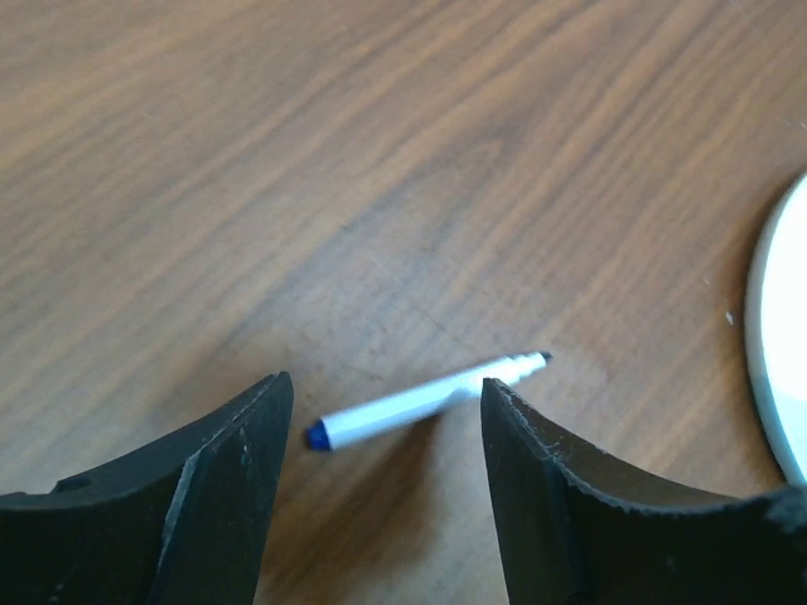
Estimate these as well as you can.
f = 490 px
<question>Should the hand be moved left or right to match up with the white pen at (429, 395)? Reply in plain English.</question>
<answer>Right!</answer>
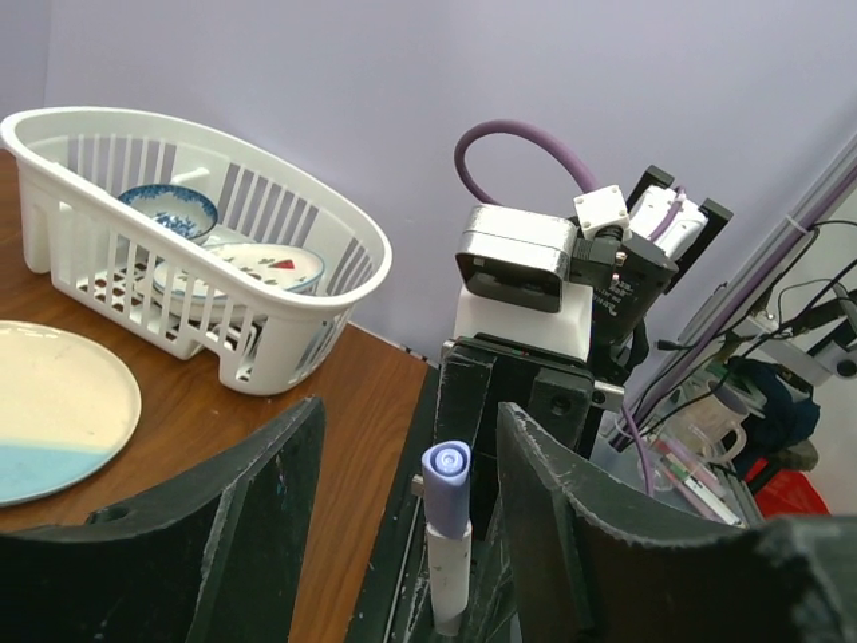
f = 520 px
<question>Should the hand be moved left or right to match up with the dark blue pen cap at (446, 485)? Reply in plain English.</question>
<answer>Right!</answer>
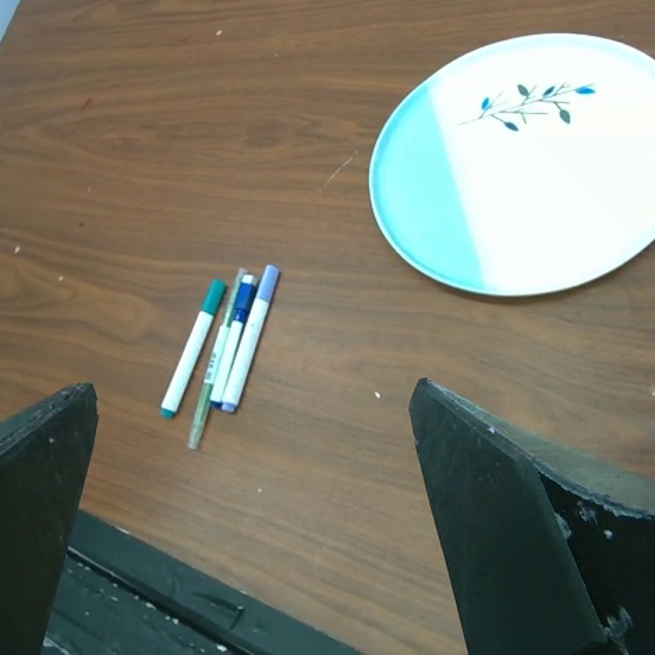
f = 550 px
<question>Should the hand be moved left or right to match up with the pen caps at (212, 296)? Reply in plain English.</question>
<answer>Left!</answer>
